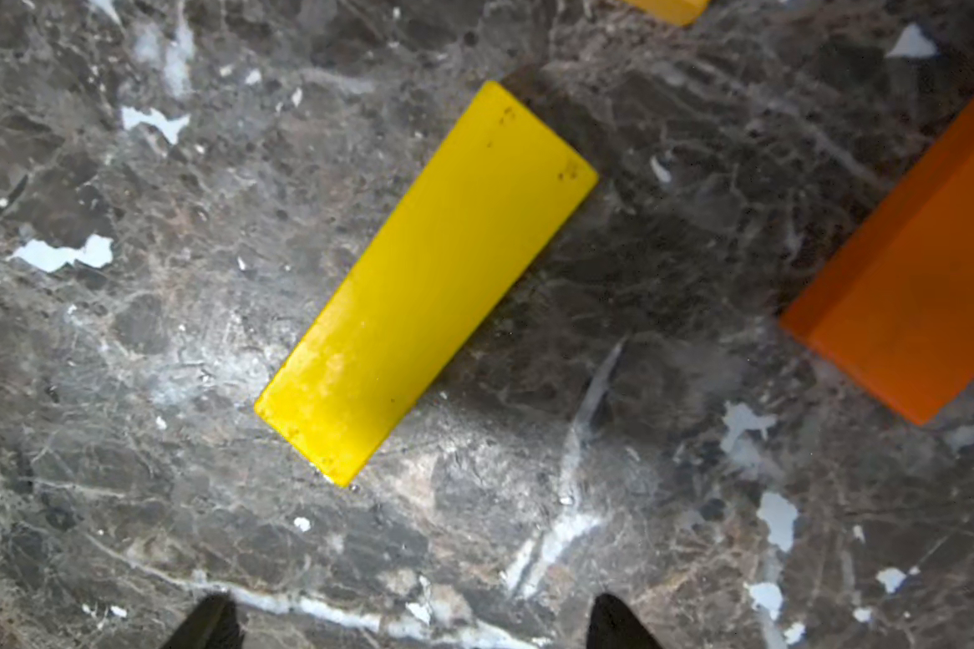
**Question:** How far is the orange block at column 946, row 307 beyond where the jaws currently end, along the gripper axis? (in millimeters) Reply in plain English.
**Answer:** The gripper's remaining advance to be level with the orange block at column 946, row 307 is 33 millimeters.

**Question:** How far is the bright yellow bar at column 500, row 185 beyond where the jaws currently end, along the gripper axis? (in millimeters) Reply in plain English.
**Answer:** The gripper's remaining advance to be level with the bright yellow bar at column 500, row 185 is 51 millimeters.

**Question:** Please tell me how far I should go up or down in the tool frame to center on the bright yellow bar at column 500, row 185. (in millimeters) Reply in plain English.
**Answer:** The up/down move of the end effector in its own frame that lines it up with the bright yellow bar at column 500, row 185 is 54 millimeters up.

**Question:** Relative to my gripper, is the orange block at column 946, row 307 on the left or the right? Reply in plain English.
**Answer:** From the hand's current position, the orange block at column 946, row 307 is to the right.

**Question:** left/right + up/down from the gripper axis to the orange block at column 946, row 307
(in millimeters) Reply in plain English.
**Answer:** The in-plane displacement from the gripper axis to the orange block at column 946, row 307 amounts to 102 millimeters right and 38 millimeters up.

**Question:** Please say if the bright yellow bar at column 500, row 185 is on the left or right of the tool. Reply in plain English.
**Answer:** To bring the tool in line with the bright yellow bar at column 500, row 185, nudge it right.

